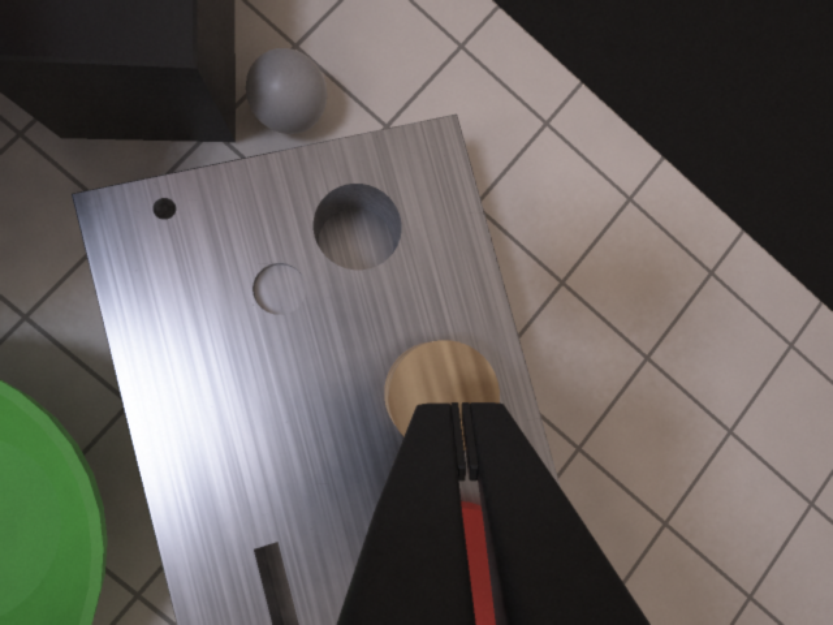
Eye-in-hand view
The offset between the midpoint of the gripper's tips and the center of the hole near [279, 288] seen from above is 5.5 cm.
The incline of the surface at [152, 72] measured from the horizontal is 89°.
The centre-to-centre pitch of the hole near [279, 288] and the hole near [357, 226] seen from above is 3.1 cm.
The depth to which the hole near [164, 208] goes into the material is 1.0 cm.
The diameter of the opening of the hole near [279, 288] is 1.6 cm.
